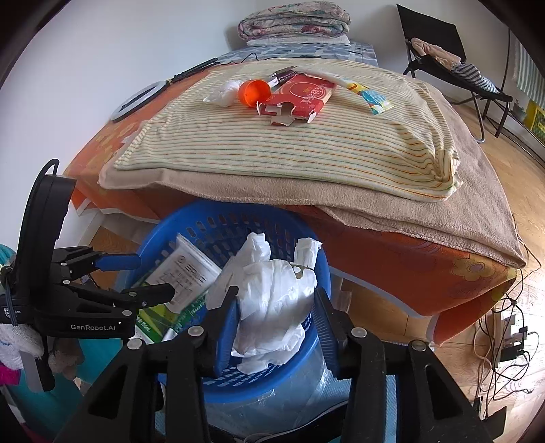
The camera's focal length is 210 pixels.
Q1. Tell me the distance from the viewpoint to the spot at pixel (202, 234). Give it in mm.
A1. 316 mm.

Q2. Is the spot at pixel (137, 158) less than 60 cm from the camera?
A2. Yes.

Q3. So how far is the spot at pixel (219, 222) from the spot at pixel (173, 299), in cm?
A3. 13.9 cm.

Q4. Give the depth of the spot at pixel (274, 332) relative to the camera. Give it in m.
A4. 0.115 m.

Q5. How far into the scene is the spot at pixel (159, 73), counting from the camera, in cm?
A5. 69.0 cm.

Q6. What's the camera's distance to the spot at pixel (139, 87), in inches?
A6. 24.8 in.

